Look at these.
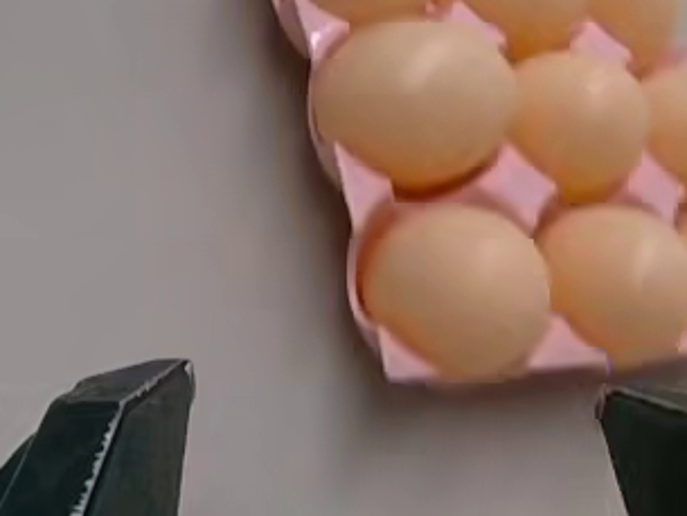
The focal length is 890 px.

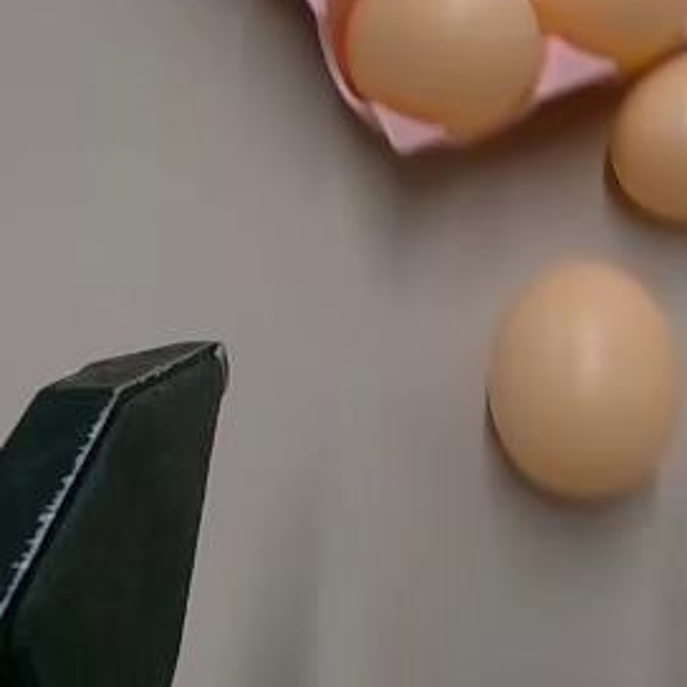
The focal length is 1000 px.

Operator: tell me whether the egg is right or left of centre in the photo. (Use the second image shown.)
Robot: right
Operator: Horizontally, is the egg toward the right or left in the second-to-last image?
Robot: right
